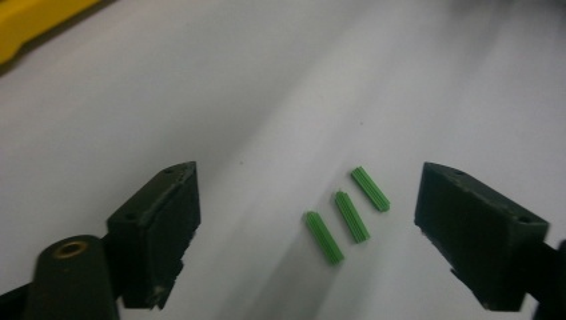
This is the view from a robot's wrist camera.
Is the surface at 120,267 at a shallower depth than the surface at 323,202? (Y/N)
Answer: Y
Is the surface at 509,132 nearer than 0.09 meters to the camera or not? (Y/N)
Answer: N
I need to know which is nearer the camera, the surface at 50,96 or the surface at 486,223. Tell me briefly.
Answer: That would be the surface at 486,223.
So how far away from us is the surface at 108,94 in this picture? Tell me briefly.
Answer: About 0.155 meters from the camera.
